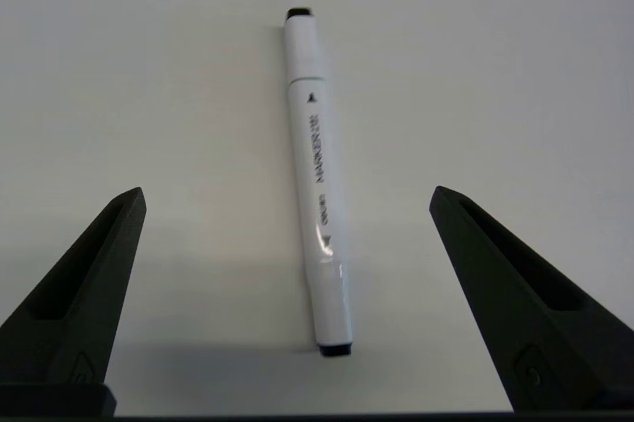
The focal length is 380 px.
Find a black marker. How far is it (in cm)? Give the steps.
Pixel: (316, 181)
Edge pixels: (296, 184), (341, 179)
Span in pixels = √((341 − 296)² + (184 − 179)²) = 45 px
True span ≈ 2.1 cm
Distance from the camera = focal length × true span / span in pixels = 380 × 2.1 / 45 = 17.7 cm
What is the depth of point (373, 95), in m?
0.197
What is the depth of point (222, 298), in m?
0.168
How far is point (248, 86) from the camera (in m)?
0.191
